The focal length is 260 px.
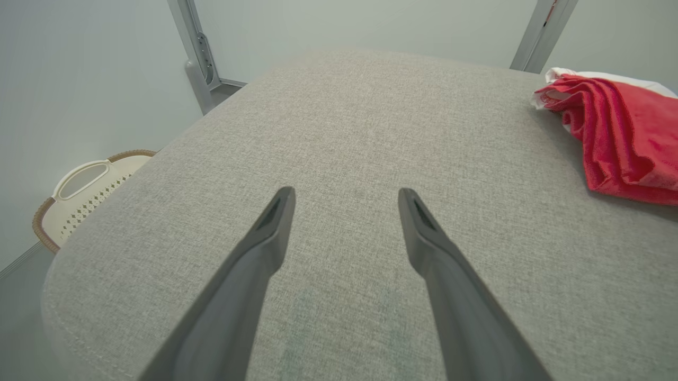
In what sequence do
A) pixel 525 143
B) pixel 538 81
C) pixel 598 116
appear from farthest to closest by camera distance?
1. pixel 538 81
2. pixel 525 143
3. pixel 598 116

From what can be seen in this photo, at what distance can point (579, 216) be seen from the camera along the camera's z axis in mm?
175

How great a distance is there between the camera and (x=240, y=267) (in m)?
0.068

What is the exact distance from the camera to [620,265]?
0.497ft

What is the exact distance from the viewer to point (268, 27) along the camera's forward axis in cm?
78.8

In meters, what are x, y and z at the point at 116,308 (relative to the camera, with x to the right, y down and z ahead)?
(-0.136, 0.079, 0.151)

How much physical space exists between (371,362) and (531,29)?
749 millimetres

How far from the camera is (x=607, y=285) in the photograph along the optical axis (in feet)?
0.475

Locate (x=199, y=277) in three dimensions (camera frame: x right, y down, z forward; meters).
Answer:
(-0.087, 0.061, 0.157)

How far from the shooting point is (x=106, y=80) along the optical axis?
50.0cm

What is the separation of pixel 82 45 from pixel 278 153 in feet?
1.707

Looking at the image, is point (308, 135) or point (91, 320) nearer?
point (91, 320)

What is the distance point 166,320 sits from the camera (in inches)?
5.69

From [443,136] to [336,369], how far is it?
0.198 metres

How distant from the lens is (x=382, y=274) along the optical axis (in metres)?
0.154

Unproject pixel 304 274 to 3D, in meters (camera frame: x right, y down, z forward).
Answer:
(-0.022, 0.058, 0.156)

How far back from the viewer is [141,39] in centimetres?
53.9

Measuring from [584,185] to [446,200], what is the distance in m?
0.113

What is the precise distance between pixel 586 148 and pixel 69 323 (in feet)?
1.253

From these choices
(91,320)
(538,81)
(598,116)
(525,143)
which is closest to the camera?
(91,320)

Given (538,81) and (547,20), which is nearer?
(538,81)

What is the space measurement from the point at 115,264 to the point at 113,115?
527 mm

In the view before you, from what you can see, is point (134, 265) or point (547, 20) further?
point (547, 20)
